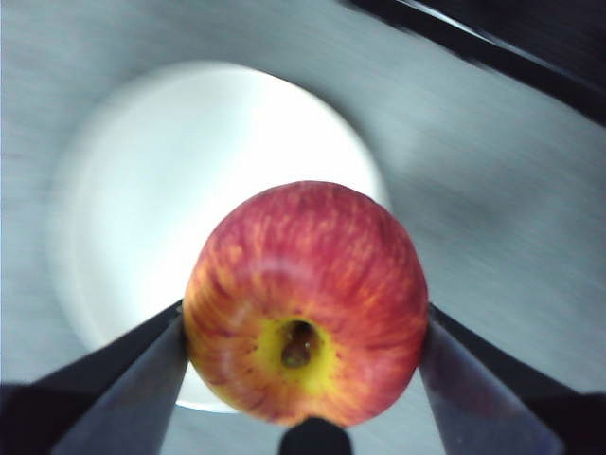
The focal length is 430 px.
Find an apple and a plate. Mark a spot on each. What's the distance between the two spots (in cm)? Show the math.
Apple: pixel (306, 299), depth ≈ 10.0 cm
Plate: pixel (196, 136), depth ≈ 28.1 cm
Difference in the image plane ≈ 10.6 cm
Depth difference = 28.1 − 10.0 = 18.1 cm
Straight-line distance = √(difference in the image plane² + depth difference²) = √(10.6² + 18.1²) = 21.0 cm
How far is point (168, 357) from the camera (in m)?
0.107
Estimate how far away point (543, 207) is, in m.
0.243
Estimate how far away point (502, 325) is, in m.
0.241
